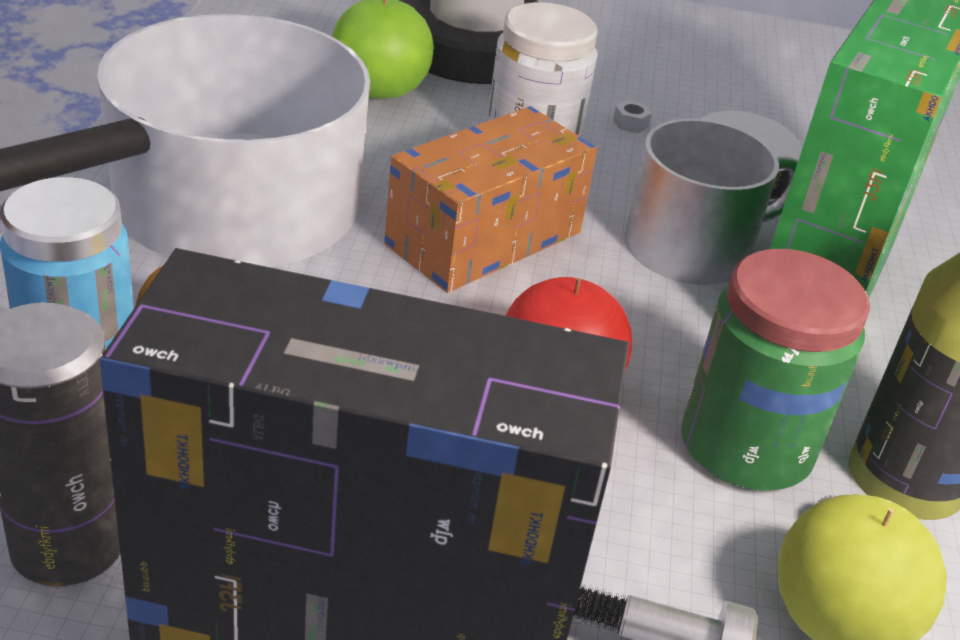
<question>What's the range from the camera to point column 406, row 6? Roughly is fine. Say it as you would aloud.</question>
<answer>Nine hundred forty millimetres</answer>
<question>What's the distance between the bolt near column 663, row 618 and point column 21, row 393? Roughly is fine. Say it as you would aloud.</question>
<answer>Two hundred ninety-eight millimetres</answer>
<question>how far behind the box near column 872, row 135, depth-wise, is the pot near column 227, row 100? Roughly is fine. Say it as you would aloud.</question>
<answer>Two hundred twenty millimetres</answer>
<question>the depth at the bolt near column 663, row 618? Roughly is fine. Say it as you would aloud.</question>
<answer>Five hundred sixty-three millimetres</answer>
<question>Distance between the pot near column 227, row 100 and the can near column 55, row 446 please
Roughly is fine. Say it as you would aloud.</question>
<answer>Four hundred twenty-three millimetres</answer>
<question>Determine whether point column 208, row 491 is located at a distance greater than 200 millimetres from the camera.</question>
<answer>Yes</answer>
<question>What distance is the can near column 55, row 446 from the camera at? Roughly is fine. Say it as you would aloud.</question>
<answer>Five hundred thirteen millimetres</answer>
